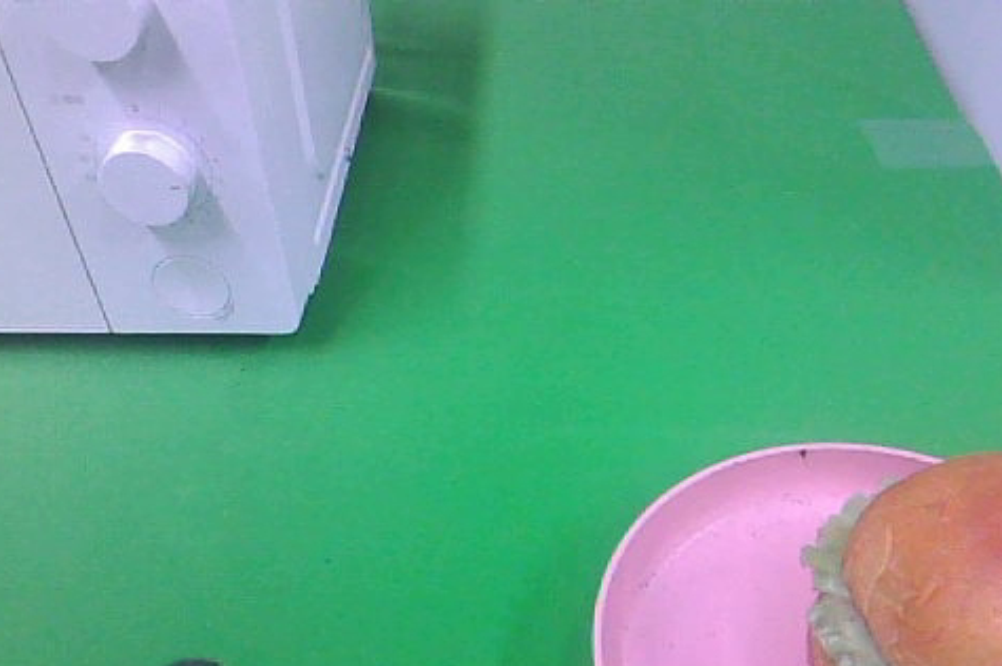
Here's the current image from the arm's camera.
Edge to edge, how wide is the round button at (190, 285)? (Unit: centimetres) Roughly is fine. Format: JSON -> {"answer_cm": 3}
What depth would a depth sensor at the camera report for the burger? (Unit: centimetres) Roughly is fine. Format: JSON -> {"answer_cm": 32}
What is the distance between the camera and the white timer knob at (148, 169)? (Unit: centimetres) Roughly is fine. Format: JSON -> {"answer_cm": 43}
What's the camera depth reading for the round button at (190, 285)? (Unit: centimetres) Roughly is fine. Format: JSON -> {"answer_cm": 49}
